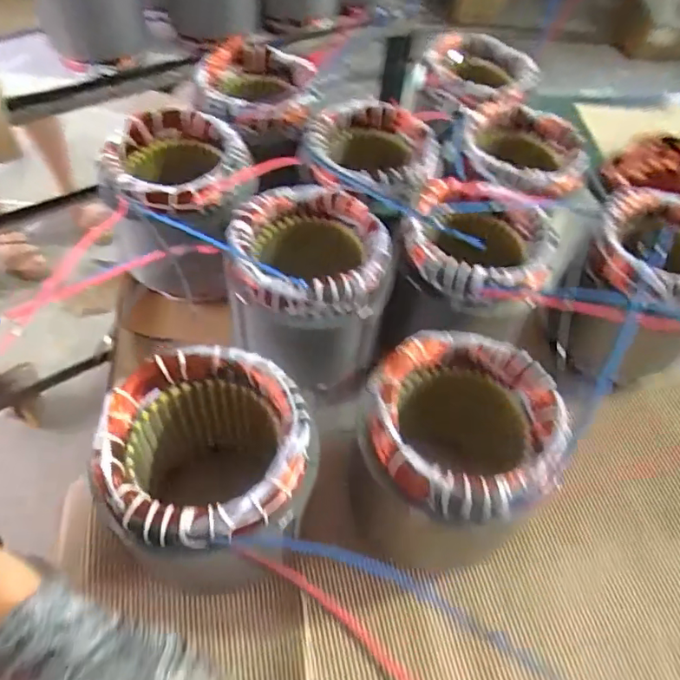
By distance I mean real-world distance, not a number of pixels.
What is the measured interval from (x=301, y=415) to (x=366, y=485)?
17.7 centimetres

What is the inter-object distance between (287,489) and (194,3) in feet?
3.94

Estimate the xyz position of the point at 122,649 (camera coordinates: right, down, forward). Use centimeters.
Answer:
(-10.4, 14.8, 25.4)

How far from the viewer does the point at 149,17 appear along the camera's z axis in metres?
0.92

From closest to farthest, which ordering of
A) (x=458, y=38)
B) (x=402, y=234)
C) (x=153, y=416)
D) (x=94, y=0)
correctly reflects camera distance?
(x=153, y=416) < (x=402, y=234) < (x=458, y=38) < (x=94, y=0)

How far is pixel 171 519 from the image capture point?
0.32 metres

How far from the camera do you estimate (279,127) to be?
601 mm

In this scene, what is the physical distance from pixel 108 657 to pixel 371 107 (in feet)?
1.80

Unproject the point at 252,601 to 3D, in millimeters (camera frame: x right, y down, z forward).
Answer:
(-70, 211, 428)

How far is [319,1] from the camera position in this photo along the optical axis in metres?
1.17

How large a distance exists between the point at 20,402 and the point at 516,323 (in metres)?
1.10

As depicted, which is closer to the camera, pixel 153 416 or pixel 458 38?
pixel 153 416

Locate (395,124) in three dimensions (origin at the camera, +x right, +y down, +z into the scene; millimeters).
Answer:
(62, -238, 584)

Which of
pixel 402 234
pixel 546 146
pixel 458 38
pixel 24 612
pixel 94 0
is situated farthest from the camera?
pixel 94 0

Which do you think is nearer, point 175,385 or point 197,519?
point 197,519

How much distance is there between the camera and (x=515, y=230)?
21.08 inches

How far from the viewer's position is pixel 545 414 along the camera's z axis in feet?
1.28

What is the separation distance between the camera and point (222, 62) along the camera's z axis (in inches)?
24.87

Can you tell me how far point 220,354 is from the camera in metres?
0.39

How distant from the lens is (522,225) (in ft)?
1.74

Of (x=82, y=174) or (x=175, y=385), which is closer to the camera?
(x=175, y=385)

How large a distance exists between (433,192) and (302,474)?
1.050 ft

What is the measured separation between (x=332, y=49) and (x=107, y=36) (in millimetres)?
415
